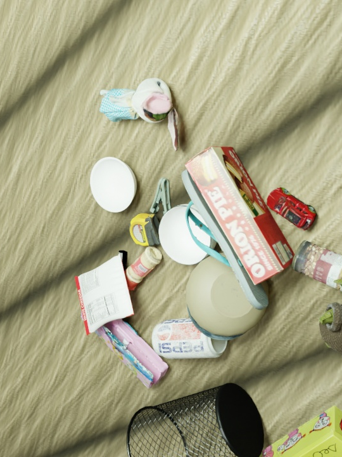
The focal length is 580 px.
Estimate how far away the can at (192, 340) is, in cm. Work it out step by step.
Opposite edges: (151, 344), (227, 342)
Actual span ≈ 15.0 cm
Apparent span = √((227 - 151)² + (344 - 342)²) = 76 px
Depth = focal length · actual span / apparent span = 580 · 15.0 / 76 = 114.5 cm
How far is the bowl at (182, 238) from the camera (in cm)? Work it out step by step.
Opposite edges: (164, 213), (200, 262)
Actual span ≈ 11.3 cm
Apparent span = √((200 - 164)² + (262 - 213)²) = 61 px
Depth = focal length · actual span / apparent span = 580 · 11.3 / 61 = 107.4 cm
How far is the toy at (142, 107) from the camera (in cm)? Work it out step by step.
Opposite edges: (99, 92), (180, 129)
Actual span ≈ 16.6 cm
Apparent span = √((180 - 99)² + (129 - 92)²) = 89 px
Depth = focal length · actual span / apparent span = 580 · 16.6 / 89 = 108.2 cm
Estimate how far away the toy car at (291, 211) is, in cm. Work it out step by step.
Opposite edges: (269, 193), (313, 223)
Actual span ≈ 9.2 cm
Apparent span = √((313 - 269)² + (223 - 193)²) = 53 px
Depth = focal length · actual span / apparent span = 580 · 9.2 / 53 = 100.7 cm
